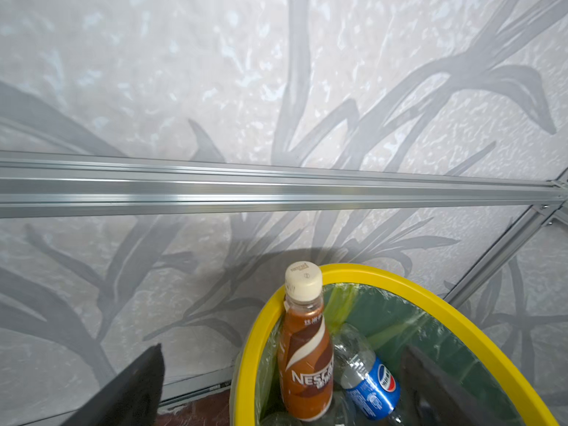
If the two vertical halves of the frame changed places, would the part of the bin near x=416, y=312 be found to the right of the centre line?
no
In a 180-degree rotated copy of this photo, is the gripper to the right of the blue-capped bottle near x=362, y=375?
yes
